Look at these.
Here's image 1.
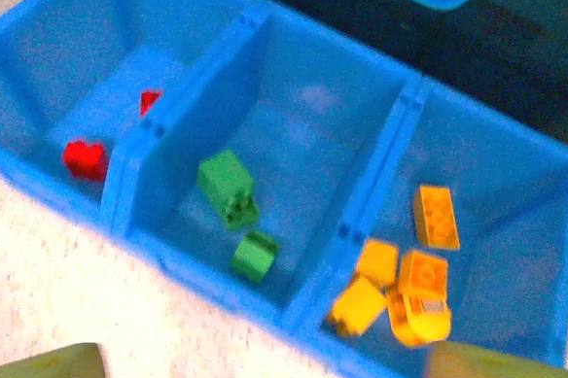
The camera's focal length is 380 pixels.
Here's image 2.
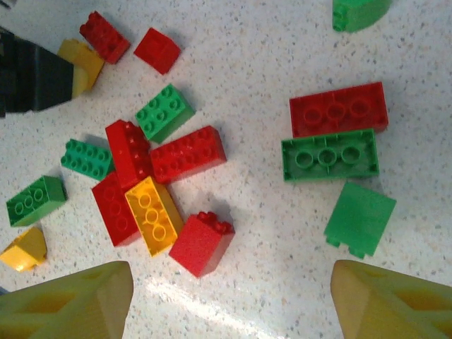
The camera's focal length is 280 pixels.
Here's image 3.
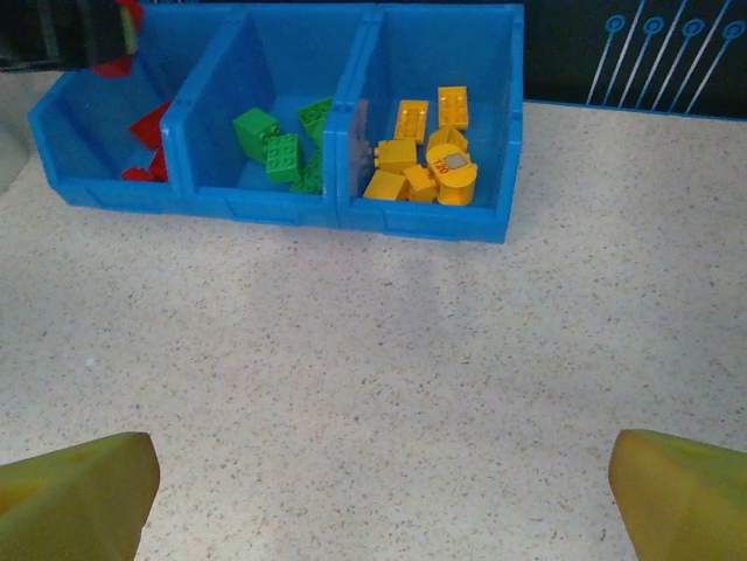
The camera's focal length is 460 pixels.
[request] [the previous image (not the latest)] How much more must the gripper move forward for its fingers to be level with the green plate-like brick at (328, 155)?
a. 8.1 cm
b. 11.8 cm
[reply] b
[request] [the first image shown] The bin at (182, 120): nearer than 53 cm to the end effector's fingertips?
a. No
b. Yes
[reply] b
